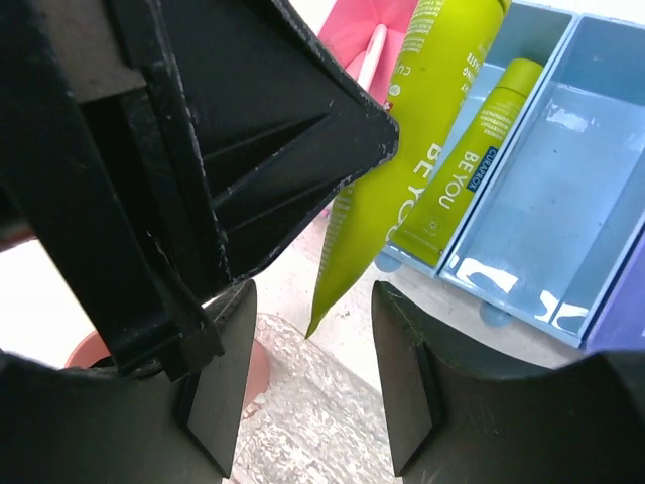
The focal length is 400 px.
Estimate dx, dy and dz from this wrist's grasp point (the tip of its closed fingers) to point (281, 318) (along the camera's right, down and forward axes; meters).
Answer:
(-0.029, 0.045, 0.179)

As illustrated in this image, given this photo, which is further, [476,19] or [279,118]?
[476,19]

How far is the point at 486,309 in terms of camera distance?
0.771ft

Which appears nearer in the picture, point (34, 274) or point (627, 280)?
point (627, 280)

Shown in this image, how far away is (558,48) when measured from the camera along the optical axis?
214mm

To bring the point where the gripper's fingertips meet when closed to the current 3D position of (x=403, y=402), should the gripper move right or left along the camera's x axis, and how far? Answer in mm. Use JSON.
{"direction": "right", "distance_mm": 23}

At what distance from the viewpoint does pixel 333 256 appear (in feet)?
0.464

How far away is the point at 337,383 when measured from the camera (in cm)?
30.4

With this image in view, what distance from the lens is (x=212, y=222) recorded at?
73 millimetres

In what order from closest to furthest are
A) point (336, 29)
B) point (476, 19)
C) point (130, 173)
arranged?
point (130, 173), point (476, 19), point (336, 29)

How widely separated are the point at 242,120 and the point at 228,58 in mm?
13

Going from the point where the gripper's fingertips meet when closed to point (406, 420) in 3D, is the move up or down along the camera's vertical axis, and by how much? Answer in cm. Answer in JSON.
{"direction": "down", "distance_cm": 2.3}

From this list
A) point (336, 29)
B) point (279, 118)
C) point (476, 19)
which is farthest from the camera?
point (336, 29)

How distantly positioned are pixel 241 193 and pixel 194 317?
0.033 m

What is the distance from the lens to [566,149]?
268 mm

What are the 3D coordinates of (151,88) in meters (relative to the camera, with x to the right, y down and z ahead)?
(-0.023, -0.021, 0.053)

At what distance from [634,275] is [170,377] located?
28.9cm

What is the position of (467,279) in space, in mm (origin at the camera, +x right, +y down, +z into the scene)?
(103, 27, 277)

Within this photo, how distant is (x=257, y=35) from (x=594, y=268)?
229mm

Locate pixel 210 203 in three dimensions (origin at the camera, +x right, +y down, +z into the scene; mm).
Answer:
(-20, -7, 71)

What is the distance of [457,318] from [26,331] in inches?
17.40

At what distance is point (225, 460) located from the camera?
0.098 metres

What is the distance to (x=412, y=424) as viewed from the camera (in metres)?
0.085

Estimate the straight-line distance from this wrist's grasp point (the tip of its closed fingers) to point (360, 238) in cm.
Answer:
2.7

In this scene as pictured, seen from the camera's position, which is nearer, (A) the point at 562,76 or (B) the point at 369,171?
(B) the point at 369,171

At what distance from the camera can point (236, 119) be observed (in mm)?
84

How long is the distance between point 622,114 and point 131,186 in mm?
312
